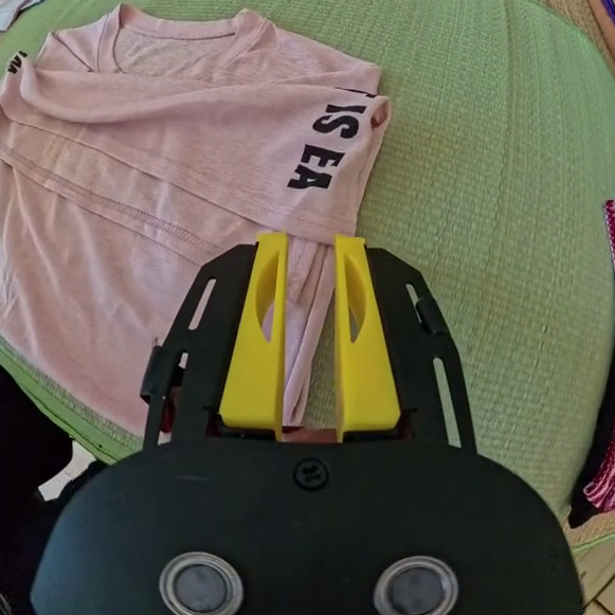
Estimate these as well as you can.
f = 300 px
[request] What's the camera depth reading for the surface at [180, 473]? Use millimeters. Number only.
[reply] 51
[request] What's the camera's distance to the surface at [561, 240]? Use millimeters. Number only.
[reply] 210
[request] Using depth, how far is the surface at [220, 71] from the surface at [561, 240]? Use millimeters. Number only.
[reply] 367
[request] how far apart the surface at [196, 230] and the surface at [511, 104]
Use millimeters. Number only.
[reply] 328
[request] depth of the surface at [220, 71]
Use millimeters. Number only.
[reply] 217
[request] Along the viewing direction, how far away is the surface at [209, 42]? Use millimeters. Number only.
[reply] 218
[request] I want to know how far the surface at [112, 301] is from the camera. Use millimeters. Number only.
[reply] 217
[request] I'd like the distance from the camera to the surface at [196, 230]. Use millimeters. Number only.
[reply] 216
